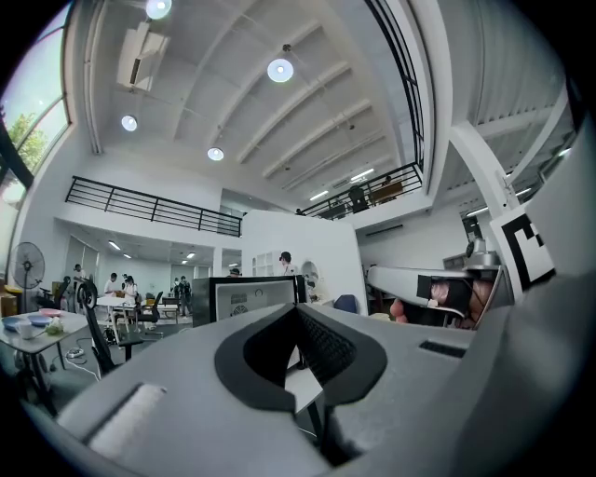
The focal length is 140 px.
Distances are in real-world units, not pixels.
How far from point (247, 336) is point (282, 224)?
350.6 centimetres

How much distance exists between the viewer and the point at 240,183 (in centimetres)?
519.2

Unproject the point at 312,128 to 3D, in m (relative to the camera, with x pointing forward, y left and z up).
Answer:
(4.247, -0.535, 3.819)

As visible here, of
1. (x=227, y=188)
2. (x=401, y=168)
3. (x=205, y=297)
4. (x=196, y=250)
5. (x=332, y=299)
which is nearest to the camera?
(x=205, y=297)

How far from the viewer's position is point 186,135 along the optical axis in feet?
11.04

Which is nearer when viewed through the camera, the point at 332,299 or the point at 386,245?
the point at 332,299

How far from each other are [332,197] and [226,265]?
450.7cm

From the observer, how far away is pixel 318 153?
522.5cm

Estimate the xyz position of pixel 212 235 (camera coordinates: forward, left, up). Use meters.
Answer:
(4.076, 2.688, 0.014)

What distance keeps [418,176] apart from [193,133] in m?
7.00

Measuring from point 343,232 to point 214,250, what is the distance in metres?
3.82

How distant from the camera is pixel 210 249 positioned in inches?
163.05

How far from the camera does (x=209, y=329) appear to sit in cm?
6.2

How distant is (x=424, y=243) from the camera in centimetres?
321.0

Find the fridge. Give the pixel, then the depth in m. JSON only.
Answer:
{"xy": [244, 298], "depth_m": 0.664}

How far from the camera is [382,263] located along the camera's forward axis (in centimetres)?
381.2

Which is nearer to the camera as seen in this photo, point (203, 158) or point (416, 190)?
point (416, 190)

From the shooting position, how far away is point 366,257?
13.529ft
